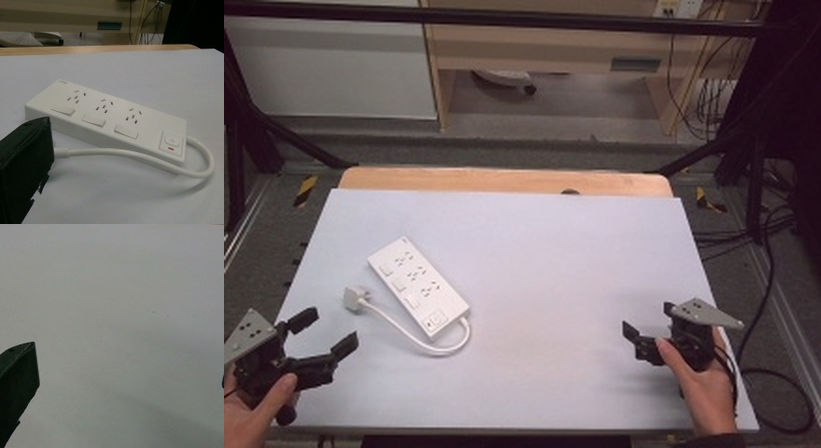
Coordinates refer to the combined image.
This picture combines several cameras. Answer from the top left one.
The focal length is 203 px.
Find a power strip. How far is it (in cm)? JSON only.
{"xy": [106, 117], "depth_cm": 27.0}
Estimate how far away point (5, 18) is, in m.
1.34
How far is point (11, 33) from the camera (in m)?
1.93
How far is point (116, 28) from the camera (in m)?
1.77
